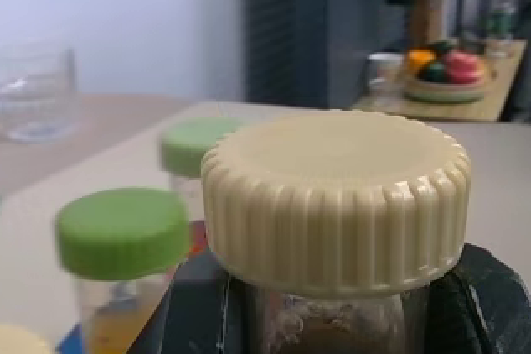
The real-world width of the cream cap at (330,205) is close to 29 mm.
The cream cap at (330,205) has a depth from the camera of 67 mm.
